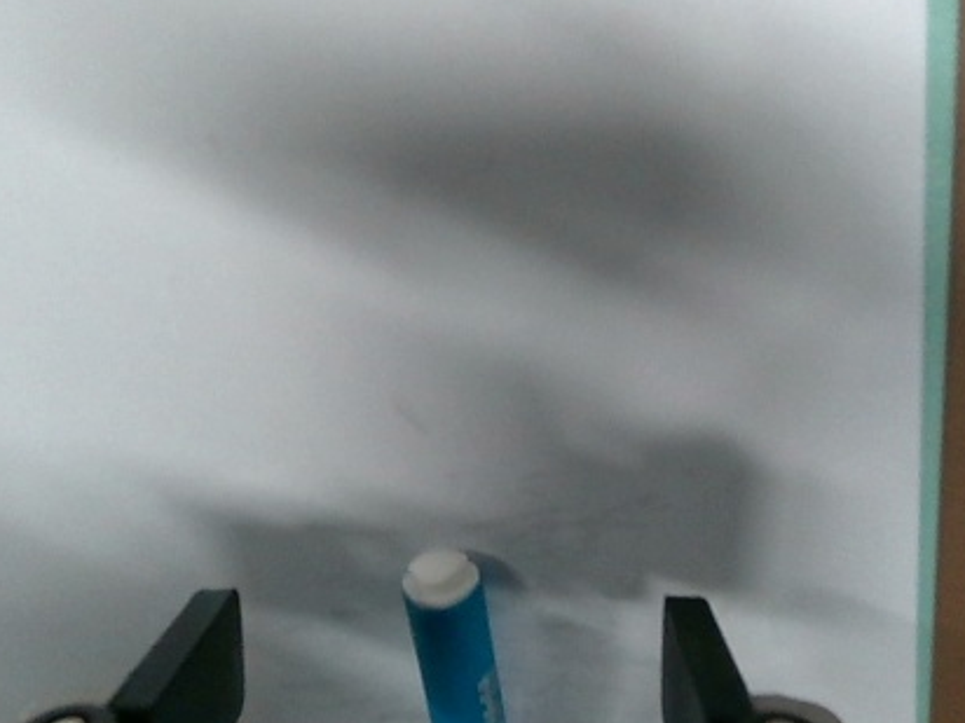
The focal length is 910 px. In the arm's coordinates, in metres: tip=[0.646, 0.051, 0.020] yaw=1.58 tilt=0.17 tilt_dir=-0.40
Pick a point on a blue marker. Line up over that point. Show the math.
Blue marker: pixel (462, 712)
Spot straight below the gripper: (465, 601)
Error right in the image ≈ -0.001 m
Error up in the image ≈ -0.024 m
Image right, in the arm's axes = (cos(yaw), sin(yaw)) = (cos(1.58), sin(1.58)) = (-0.009, 1.000)
Image up, in the arm's axes = (-sin(yaw), cos(yaw)) = (-1.000, -0.009)
Move = error right · image right + error up · image up = -0.001 · (-0.009, 1.000) + (-0.024) · (-1.000, -0.009) = (0.024, -0.001) m
Target = tip + move = (0.646, 0.051) + (0.024, -0.001) = (0.670, 0.050) m
Length of the move = √(0.024² + (-0.001)²) = 0.024 m
Lined up to begin with (within 0.02 m)? 0.024 ≥ 0.02, so no
